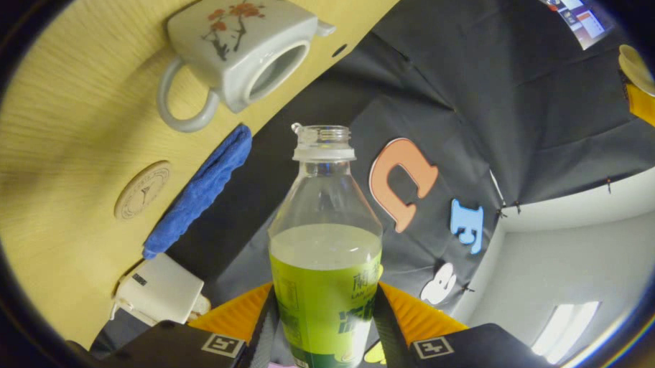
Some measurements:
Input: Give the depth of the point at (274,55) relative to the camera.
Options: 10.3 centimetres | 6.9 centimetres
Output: 10.3 centimetres
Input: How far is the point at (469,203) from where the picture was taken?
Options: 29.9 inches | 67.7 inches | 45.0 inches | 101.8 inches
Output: 45.0 inches
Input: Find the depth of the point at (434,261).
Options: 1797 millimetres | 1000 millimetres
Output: 1000 millimetres
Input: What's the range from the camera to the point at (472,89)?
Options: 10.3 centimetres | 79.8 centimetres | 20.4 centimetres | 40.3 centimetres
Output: 79.8 centimetres
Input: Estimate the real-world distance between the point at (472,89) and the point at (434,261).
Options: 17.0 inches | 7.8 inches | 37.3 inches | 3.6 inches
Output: 37.3 inches
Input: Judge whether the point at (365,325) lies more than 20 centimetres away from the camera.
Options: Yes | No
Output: No
